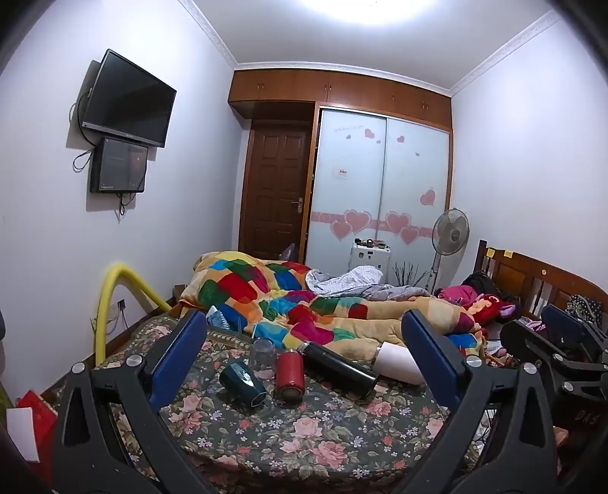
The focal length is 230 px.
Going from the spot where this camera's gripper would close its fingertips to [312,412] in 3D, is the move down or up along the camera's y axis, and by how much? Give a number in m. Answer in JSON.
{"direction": "down", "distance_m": 0.305}

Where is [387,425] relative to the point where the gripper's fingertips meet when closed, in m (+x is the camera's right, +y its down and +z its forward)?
(0.168, 0.328, 0.214)

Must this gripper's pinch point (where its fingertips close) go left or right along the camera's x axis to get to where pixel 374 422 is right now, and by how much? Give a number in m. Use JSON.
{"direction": "right", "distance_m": 0.140}

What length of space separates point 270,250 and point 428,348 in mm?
3050

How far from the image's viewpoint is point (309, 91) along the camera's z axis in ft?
6.953

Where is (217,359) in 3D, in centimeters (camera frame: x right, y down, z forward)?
(-22.4, 29.4, 52.1)

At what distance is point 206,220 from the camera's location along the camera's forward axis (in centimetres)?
228.8

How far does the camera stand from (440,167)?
2.150m

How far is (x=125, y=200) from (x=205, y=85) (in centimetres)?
134.5

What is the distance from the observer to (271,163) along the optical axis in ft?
9.537

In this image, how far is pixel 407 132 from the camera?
212.8 cm

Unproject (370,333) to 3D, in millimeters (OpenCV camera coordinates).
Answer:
(256, 344, 836)

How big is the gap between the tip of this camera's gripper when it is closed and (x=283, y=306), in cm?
92.7

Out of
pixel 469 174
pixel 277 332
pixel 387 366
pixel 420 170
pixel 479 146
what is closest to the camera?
pixel 387 366

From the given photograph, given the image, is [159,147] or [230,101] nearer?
[159,147]

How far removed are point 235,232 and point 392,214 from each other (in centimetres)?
202.4

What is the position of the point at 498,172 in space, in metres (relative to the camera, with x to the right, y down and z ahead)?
(1.535, -0.575, 1.304)

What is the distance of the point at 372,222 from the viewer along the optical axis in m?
2.327

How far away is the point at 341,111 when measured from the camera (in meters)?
2.171

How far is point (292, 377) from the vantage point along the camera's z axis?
1.392 ft

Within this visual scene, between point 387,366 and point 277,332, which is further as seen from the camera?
point 277,332

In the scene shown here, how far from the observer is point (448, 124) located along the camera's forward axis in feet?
6.678

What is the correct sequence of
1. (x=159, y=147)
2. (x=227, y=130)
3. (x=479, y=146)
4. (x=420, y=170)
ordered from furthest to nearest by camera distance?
(x=227, y=130) > (x=420, y=170) > (x=479, y=146) > (x=159, y=147)

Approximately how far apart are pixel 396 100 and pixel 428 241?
1.587 meters

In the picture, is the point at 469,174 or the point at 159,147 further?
the point at 469,174

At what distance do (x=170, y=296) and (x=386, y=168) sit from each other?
238.0 centimetres

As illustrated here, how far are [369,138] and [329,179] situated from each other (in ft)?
2.041
